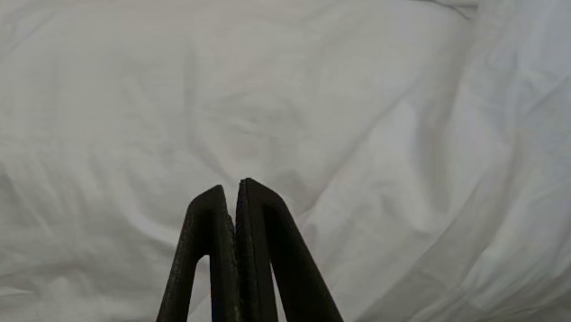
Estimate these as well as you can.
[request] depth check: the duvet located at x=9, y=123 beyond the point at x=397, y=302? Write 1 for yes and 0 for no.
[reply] 1
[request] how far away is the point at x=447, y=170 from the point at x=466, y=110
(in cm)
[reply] Around 4.9 cm, point to point.
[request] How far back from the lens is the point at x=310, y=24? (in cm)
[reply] Approximately 59.0 cm.
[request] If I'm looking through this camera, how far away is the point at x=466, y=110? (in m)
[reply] The point at x=466, y=110 sits about 0.462 m away.
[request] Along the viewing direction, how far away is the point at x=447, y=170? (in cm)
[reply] Roughly 44.5 cm from the viewpoint.
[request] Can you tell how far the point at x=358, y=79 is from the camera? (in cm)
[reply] Maybe 51.5 cm.
